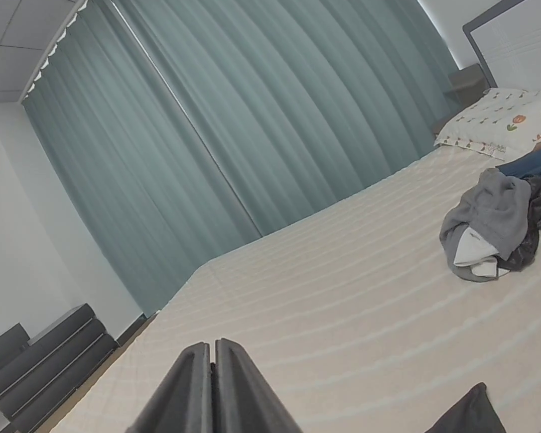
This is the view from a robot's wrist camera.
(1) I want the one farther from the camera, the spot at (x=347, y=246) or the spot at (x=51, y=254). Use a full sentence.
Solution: Between the spot at (x=347, y=246) and the spot at (x=51, y=254), the greater distance from the camera belongs to the spot at (x=51, y=254).
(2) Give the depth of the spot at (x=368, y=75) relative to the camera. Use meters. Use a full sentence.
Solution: From where the picture was taken, the spot at (x=368, y=75) is about 1.47 meters away.
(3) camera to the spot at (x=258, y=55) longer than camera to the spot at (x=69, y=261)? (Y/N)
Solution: N
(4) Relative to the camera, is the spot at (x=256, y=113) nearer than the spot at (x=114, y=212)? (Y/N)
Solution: Y
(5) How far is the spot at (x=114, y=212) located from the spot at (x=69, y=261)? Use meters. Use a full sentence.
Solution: The direct distance between the spot at (x=114, y=212) and the spot at (x=69, y=261) works out to 0.66 meters.
